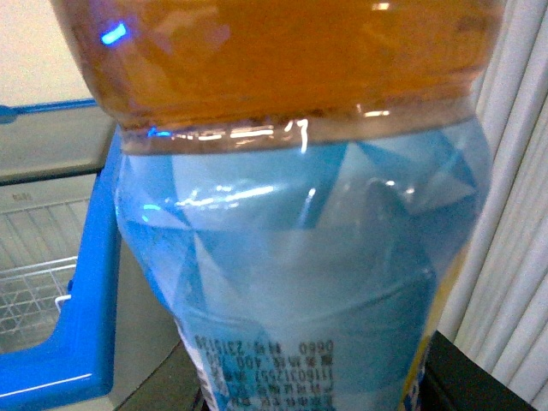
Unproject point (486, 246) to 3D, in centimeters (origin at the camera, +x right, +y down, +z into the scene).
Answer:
(26.9, 4.6, 42.8)

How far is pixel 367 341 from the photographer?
0.223 ft

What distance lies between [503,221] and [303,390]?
16.65 inches

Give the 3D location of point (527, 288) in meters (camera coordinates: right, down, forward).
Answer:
(0.283, 0.088, 0.379)

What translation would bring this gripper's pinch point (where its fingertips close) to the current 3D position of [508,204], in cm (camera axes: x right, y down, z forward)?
(25.8, -2.9, 28.4)

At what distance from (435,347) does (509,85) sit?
0.37 metres

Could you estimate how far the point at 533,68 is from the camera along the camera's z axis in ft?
1.05

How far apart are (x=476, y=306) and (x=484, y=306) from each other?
0.064 ft

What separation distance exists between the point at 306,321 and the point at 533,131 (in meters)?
0.39

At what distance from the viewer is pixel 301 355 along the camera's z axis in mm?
65

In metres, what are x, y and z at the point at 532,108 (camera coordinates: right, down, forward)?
(0.253, -0.100, 0.332)

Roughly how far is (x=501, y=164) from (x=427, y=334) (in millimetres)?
378

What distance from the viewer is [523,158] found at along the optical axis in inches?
14.03

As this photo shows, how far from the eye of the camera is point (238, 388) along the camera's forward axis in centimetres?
6.4

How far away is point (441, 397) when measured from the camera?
6.3cm

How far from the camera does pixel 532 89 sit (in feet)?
1.07

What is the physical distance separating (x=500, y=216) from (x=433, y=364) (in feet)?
1.33

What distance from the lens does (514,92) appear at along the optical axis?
34.1cm

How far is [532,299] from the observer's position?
38.0cm
